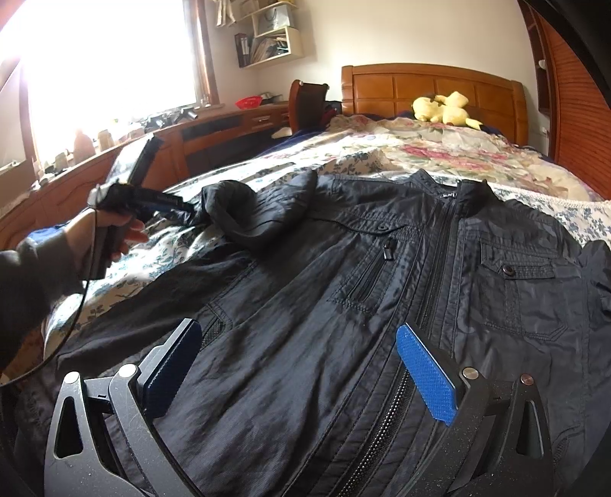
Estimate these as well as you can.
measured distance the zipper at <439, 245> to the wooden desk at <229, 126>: 144 cm
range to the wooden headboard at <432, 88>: 114 cm
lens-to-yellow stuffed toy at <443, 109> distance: 107 cm
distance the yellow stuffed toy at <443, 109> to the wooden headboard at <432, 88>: 25 cm
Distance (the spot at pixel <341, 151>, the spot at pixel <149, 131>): 101 cm
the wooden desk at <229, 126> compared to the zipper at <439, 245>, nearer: the zipper
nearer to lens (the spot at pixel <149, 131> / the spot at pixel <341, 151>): the spot at pixel <341, 151>
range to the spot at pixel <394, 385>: 12 cm
